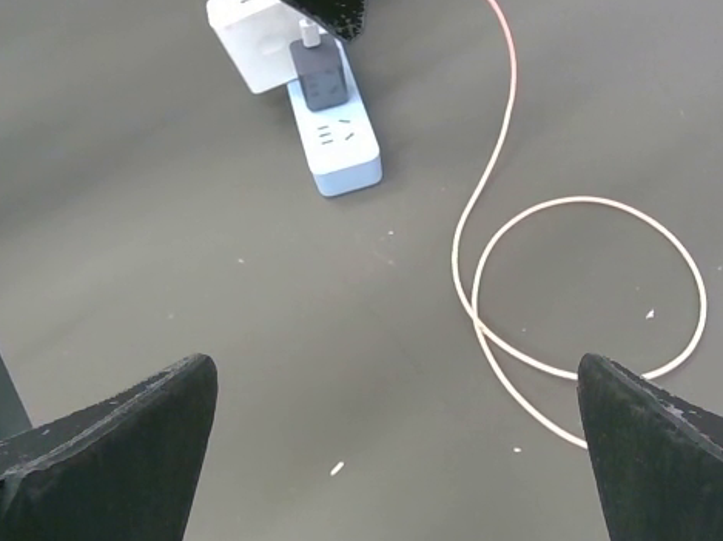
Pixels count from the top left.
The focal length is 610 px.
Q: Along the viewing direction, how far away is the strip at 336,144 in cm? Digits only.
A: 37.6
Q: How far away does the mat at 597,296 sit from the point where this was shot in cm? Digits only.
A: 32.6
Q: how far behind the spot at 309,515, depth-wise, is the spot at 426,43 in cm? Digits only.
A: 16.1
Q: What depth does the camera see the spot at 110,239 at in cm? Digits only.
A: 39.8
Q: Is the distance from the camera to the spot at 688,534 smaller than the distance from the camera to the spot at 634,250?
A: yes
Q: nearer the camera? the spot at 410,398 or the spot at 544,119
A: spot at 410,398
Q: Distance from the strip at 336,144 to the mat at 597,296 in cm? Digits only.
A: 17.9
